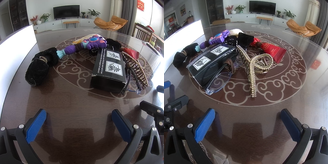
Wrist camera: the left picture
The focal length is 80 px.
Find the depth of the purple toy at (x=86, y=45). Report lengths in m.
0.172 meters, roughly.
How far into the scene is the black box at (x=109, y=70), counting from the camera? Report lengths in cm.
Maybe 12.0 centimeters.
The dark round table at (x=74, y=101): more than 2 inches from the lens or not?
yes
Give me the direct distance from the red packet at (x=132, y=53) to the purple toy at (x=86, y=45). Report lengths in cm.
About 15.4 centimeters apart.
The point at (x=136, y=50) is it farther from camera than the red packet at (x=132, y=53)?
yes
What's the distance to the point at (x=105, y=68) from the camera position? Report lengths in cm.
Roughly 12.3 centimeters.
